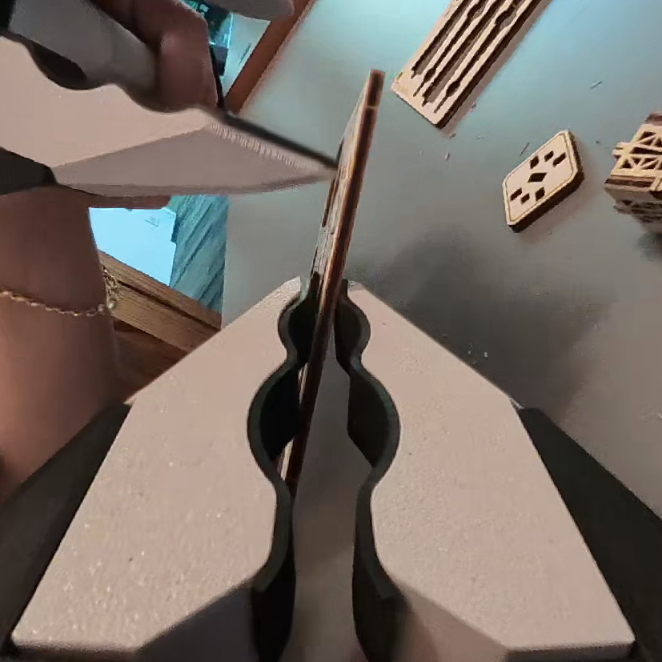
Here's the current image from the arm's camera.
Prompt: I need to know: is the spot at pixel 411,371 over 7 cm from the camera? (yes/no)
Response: yes

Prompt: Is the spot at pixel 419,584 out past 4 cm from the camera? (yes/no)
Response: yes

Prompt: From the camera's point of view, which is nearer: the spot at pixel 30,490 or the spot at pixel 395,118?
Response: Out of the spot at pixel 30,490 and the spot at pixel 395,118, closest to the camera is the spot at pixel 30,490.

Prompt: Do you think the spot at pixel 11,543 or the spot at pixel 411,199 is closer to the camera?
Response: From the camera's viewpoint, the closer of the spot at pixel 11,543 and the spot at pixel 411,199 is the spot at pixel 11,543.

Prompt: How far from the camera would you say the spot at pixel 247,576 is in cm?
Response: The depth at the spot at pixel 247,576 is 7.0 cm.

